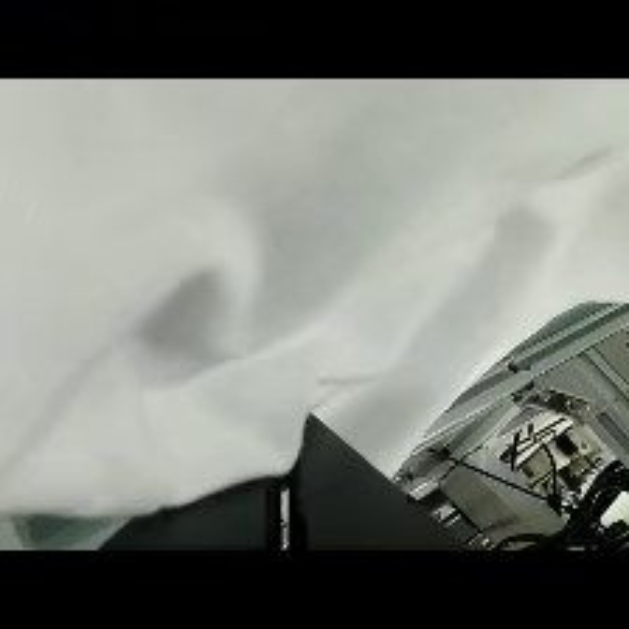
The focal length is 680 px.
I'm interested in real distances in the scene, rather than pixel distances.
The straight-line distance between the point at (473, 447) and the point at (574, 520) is 0.073 m.
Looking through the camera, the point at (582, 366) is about 0.327 m away.
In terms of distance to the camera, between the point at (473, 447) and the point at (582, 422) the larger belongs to the point at (473, 447).
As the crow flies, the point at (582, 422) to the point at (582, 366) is 0.027 m.
